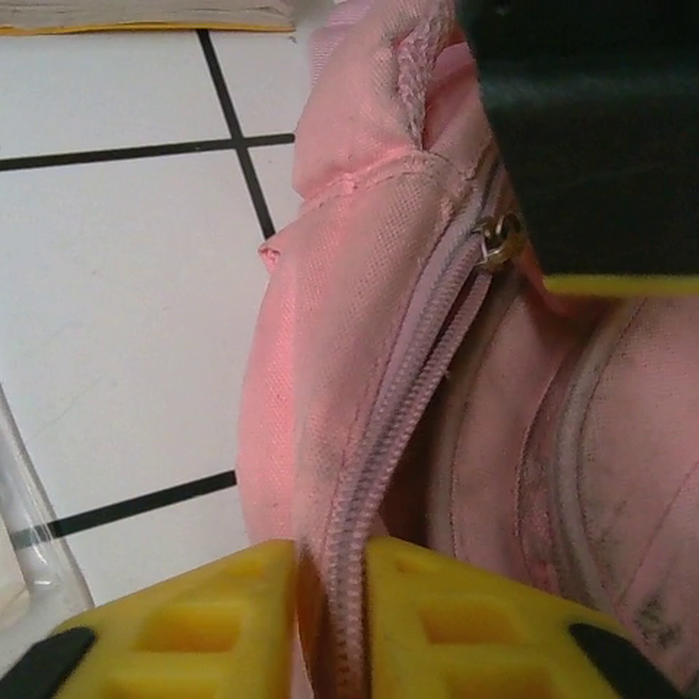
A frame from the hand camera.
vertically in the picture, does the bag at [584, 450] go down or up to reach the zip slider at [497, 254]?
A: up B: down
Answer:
A
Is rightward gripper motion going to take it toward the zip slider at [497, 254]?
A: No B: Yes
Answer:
B
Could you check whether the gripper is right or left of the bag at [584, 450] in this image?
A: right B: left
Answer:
B
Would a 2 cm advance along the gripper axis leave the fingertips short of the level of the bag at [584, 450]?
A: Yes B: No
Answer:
A
